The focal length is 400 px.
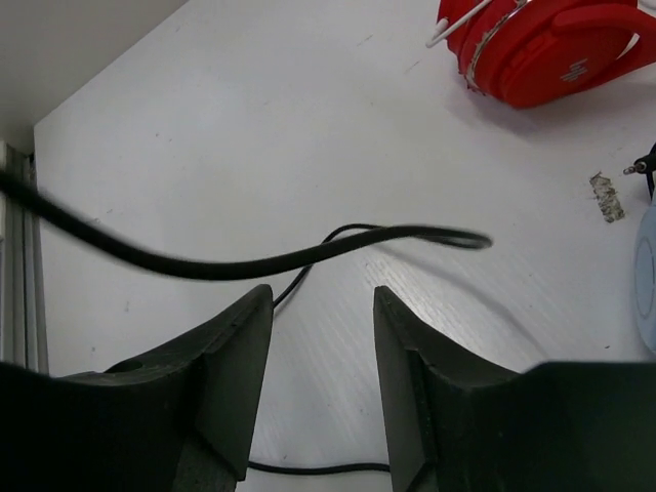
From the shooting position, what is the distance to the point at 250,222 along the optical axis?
306 mm

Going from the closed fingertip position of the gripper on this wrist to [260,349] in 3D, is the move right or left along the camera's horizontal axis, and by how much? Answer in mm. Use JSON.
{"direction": "left", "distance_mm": 19}

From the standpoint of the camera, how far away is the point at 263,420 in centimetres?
23.2

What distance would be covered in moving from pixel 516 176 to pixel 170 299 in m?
0.26

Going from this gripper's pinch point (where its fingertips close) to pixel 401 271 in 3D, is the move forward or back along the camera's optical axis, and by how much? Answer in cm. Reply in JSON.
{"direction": "forward", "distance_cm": 9.2}

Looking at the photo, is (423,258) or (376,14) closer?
(423,258)

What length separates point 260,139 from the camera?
0.34 meters

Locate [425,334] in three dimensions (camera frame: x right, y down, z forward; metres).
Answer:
(0.021, 0.022, 0.096)

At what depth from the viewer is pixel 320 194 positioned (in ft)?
0.96

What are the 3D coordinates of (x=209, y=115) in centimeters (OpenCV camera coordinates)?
(-12.5, -12.5, 39.2)

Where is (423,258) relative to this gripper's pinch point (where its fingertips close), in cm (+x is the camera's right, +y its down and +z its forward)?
(5.7, -1.0, 9.0)

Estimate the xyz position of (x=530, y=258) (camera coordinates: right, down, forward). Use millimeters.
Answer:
(104, 9, 215)

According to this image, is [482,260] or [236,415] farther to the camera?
[482,260]

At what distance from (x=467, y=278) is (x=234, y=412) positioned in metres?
0.16

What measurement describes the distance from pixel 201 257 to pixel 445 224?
7.22 inches

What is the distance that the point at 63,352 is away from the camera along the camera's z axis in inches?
12.70

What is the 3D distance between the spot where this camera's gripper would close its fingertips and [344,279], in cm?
10.5

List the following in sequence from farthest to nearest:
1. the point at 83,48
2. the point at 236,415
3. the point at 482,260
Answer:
the point at 83,48, the point at 482,260, the point at 236,415

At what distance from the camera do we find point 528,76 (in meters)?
0.22

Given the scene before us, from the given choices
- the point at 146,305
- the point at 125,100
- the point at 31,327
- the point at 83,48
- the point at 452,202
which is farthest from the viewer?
the point at 83,48

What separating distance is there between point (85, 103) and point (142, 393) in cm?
58.4

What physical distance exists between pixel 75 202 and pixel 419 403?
1.499 feet

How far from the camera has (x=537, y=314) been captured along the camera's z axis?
20.2 centimetres

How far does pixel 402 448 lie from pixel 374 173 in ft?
0.71

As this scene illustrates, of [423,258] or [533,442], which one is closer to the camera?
[533,442]

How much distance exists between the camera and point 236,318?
108 mm

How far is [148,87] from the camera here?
0.47 metres
